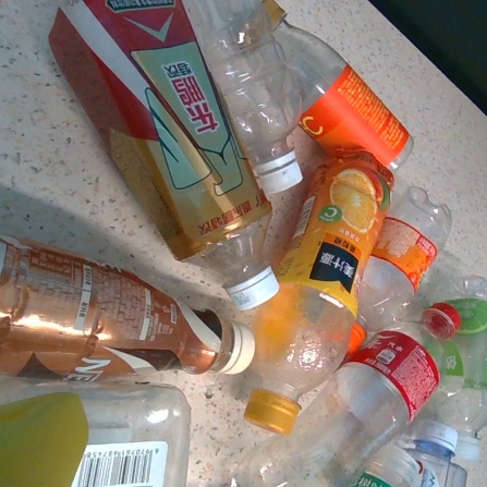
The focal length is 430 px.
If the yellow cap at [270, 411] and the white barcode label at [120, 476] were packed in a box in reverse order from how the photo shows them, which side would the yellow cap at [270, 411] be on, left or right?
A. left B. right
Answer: A. left
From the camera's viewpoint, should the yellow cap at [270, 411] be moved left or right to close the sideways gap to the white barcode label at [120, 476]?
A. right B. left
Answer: B. left
